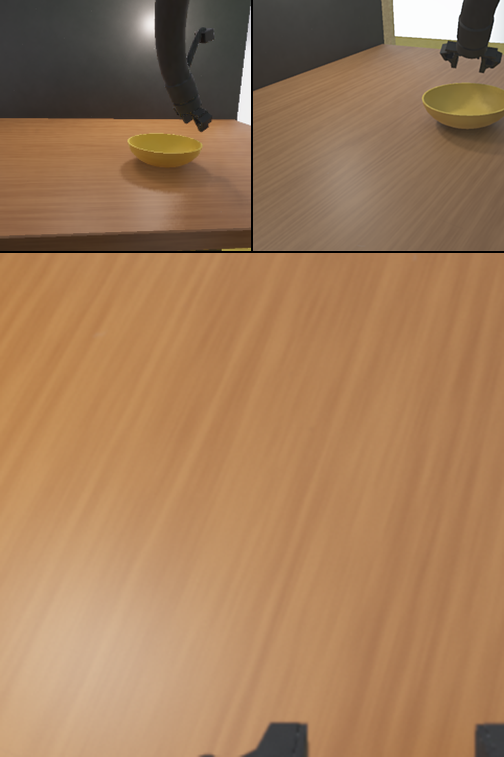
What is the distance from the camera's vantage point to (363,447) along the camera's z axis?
0.992 ft

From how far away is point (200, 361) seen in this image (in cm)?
35.6

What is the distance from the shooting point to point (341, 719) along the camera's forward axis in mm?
252

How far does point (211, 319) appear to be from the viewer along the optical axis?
36.7 centimetres

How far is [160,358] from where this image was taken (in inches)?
14.40

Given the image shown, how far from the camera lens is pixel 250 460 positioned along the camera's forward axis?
31.9 centimetres

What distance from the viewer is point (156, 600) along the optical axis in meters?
0.301
